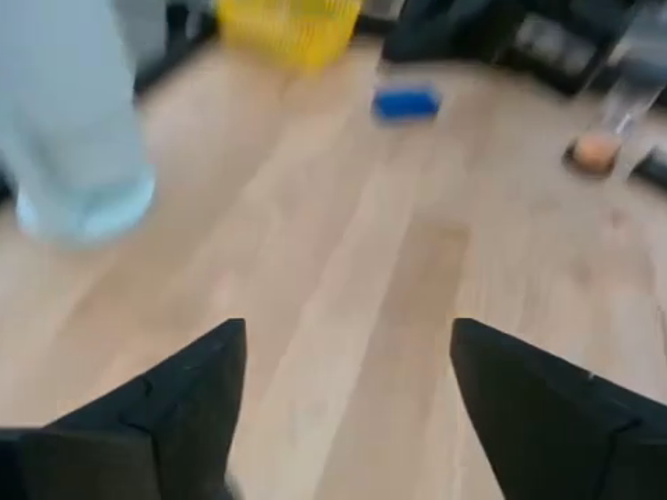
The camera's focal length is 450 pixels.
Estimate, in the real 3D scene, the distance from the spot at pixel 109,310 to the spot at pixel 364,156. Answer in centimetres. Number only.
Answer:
25.5
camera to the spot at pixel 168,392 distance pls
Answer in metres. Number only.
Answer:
0.066
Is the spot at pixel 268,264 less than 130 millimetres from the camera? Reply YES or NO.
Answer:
NO
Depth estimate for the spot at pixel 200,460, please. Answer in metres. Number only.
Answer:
0.074
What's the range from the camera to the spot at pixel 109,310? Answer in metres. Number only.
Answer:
0.282
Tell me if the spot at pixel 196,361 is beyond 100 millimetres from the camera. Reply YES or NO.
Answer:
NO
